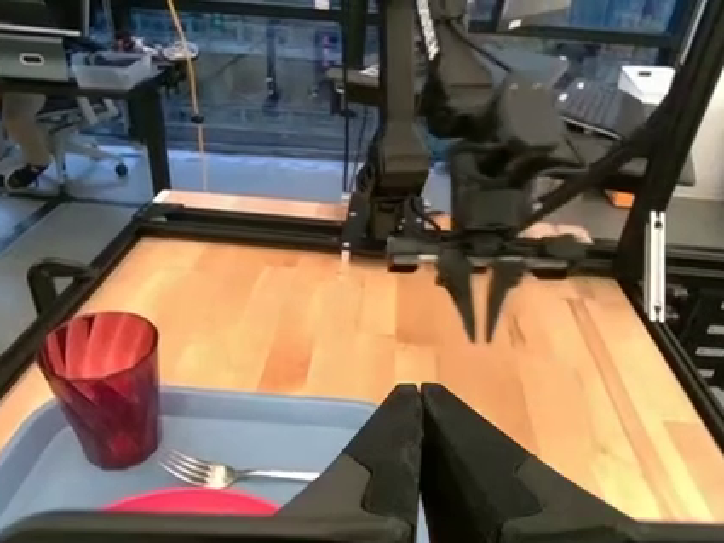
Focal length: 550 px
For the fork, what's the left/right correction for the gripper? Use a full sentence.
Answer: Centering the tool tip on the fork calls for a sideways translation of 13.8 centimetres left.
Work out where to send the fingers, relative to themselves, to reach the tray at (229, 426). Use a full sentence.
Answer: The TCP reaches the tray after a tool-frame translation of 13.8 centimetres left, 22.1 centimetres down and 35.1 centimetres forward.
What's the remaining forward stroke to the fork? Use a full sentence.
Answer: The remaining forward travel before the fingers are even with the fork is 29.0 centimetres.
